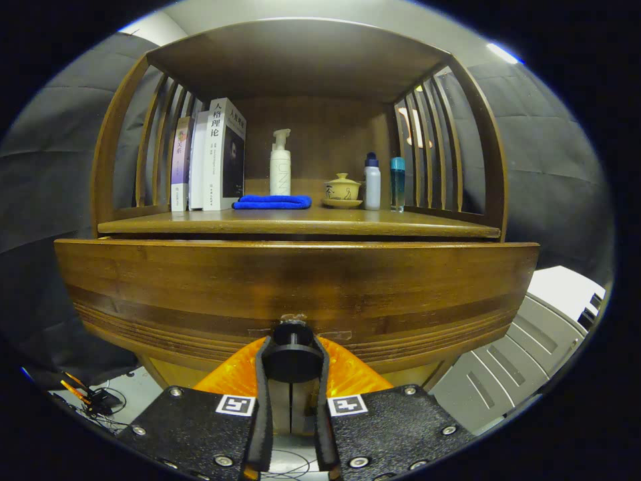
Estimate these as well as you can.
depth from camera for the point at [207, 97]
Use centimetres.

The point at [207, 97] sits about 40.9 centimetres away.

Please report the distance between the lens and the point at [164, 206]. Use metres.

0.344 metres, roughly.

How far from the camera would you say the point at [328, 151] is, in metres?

It's about 0.516 metres away.

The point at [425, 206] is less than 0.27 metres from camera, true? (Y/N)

N

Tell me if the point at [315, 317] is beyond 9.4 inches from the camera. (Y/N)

N

